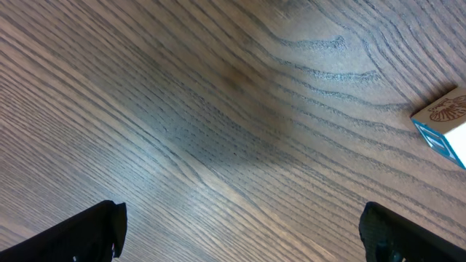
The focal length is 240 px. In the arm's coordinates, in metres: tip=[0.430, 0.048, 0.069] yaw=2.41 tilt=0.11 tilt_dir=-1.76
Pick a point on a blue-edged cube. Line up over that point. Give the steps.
Blue-edged cube: pixel (444, 119)
Going straight down, the gripper lands at: (238, 142)
Error right in the image ≈ 0.113 m
Error up in the image ≈ 0.028 m
Image right, in the arm's axes = (cos(yaw), sin(yaw)) = (cos(2.41), sin(2.41)) = (-0.744, 0.668)
Image up, in the arm's axes = (-sin(yaw), cos(yaw)) = (-0.668, -0.744)
Move = error right × image right + error up × image up = 0.113 × (-0.744, 0.668) + 0.028 × (-0.668, -0.744) = (-0.103, 0.055) m
Goal = tip + move = (0.430, 0.048) + (-0.103, 0.055) = (0.327, 0.103) m
Length of the move = √((-0.103)² + 0.055²) = 0.117 m
Lined up already (within 0.02 m)? 0.117 ≥ 0.02, so no
